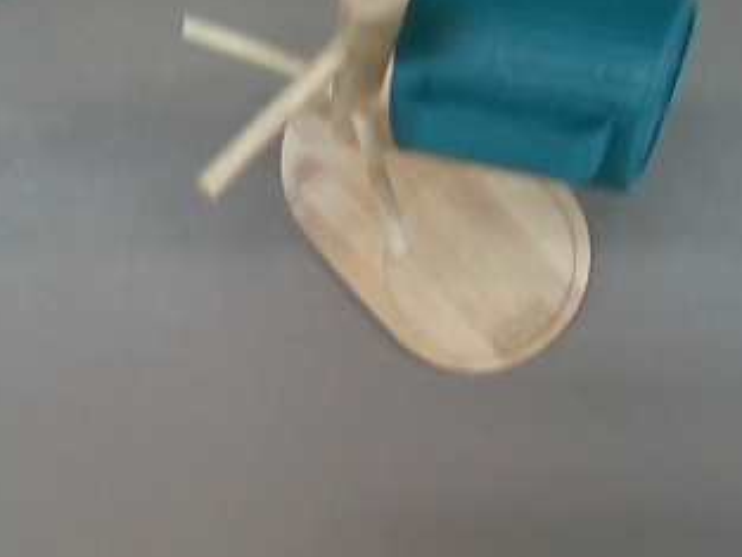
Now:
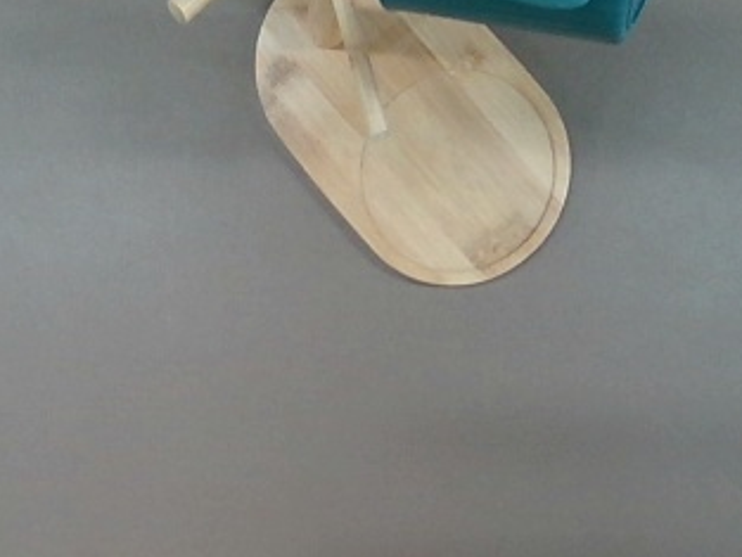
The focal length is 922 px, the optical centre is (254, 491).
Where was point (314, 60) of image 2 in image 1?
[337, 160]
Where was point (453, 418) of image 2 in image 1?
[478, 496]
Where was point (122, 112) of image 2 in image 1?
[153, 209]
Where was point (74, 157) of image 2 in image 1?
[108, 252]
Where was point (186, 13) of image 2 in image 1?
[213, 190]
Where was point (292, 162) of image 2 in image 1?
[318, 254]
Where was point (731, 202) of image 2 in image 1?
out of view
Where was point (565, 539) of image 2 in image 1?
out of view
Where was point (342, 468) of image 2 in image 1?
[370, 544]
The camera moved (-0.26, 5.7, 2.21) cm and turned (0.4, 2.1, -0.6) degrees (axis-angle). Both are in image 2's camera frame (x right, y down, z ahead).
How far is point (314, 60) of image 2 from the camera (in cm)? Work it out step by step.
In image 1: (337, 160)
Lens distortion: small
With the camera's turn undone = (337, 160) rotated by (-0.4, -2.1, 0.6) degrees = (306, 169)
Shift in y = 169 - 60 = 109 px
Pixels from centre = 169 - 491 = -322 px
Depth = (focal length * move down - pixels from centre * move ahead) / shift = (922 * 5.7 - (-322) * 2.21) / 109 = (5255.4 - (-711.62)) / 109 = 5967.02 / 109 = 54.7 cm
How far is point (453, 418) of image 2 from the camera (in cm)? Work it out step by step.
In image 1: (478, 496)
Lens distortion: small
With the camera's turn undone = (478, 496) rotated by (-0.4, -2.1, 0.6) degrees = (442, 505)
Shift in y = 505 - 418 = 87 px
Pixels from centre = 505 - 491 = 14 px
Depth = (focal length * move down - pixels from centre * move ahead) / shift = (922 * 5.7 - 14 * 2.21) / 87 = (5255.4 - 30.94) / 87 = 5224.46 / 87 = 60.1 cm
